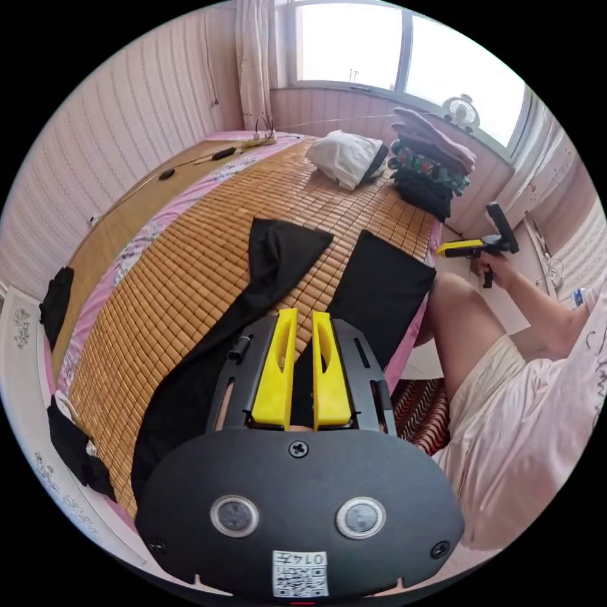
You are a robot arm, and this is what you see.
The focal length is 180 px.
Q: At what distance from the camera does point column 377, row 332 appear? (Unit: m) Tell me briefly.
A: Roughly 0.376 metres from the viewpoint.
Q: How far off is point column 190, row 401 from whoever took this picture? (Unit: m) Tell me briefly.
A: Somewhere near 0.309 metres.
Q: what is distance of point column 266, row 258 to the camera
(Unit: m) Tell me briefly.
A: Estimated at 0.452 metres.
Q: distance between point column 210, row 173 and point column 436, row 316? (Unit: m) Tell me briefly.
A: Looks like 1.153 metres.
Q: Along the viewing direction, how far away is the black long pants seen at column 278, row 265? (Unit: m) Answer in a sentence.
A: It's roughly 0.440 metres from the lens.
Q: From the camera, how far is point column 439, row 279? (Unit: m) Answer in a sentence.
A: It's roughly 0.437 metres from the lens.
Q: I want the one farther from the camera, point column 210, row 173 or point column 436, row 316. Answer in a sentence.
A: I think point column 210, row 173.
